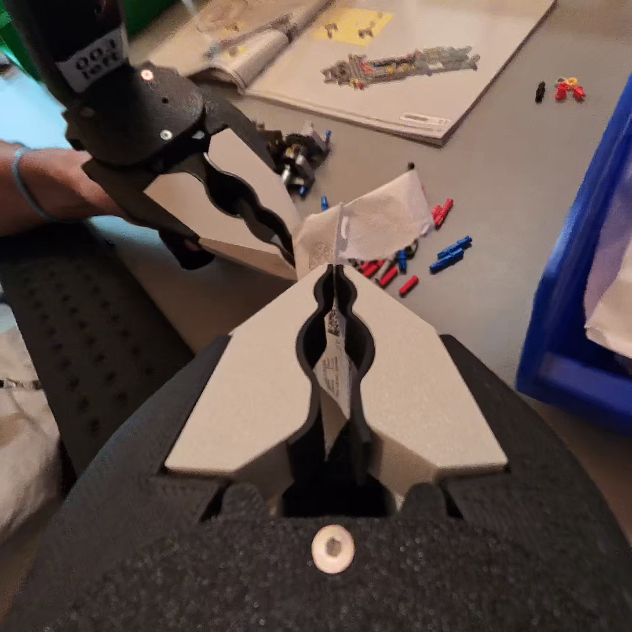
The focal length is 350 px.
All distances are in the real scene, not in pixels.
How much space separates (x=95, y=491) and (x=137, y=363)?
21.5 cm

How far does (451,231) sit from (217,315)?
18.5cm

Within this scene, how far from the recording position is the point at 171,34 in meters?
0.565

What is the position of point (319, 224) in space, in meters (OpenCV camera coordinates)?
(0.002, -0.039, 0.151)

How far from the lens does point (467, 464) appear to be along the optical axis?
0.208 feet

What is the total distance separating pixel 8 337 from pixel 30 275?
8.0cm

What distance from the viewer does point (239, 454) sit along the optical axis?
6.8cm

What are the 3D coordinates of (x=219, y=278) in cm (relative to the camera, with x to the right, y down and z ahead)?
(-7.7, -3.2, 29.7)

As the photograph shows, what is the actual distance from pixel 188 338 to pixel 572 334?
255mm

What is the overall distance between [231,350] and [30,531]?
1.068ft

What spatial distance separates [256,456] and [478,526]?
0.126 feet

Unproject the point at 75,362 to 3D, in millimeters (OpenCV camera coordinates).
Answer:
(-179, 35, 282)

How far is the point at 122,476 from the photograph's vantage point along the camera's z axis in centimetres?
6.6

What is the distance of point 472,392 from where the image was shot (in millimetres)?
77

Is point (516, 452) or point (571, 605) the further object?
point (516, 452)

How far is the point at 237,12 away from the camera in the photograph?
0.512 metres

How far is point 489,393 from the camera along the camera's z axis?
0.251 feet

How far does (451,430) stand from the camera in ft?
0.228

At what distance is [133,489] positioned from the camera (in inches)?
2.52
